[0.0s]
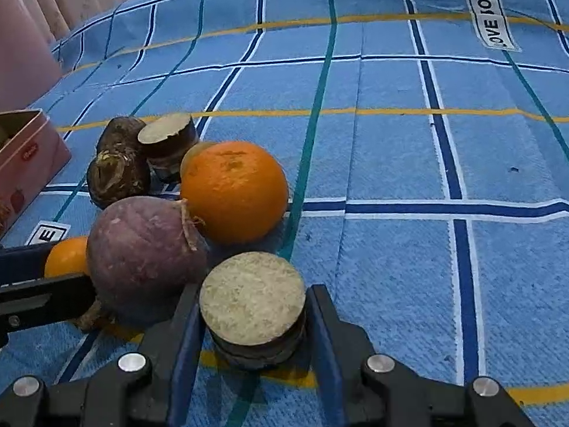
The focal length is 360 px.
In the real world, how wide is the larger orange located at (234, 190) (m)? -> About 0.046 metres
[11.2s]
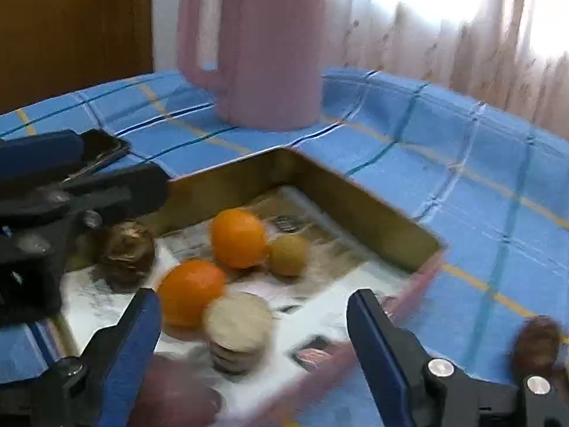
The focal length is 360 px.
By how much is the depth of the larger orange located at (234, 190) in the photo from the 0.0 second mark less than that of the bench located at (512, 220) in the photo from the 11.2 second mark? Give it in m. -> 0.134 metres
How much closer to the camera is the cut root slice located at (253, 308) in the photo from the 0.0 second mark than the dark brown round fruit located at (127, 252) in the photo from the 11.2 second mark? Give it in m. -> 0.097 metres
